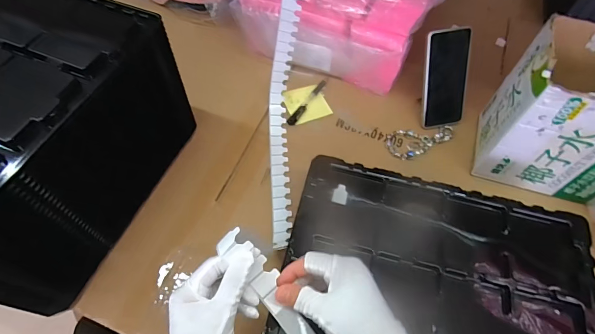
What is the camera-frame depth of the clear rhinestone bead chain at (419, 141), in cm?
62.4
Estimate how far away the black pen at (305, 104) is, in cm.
65.8
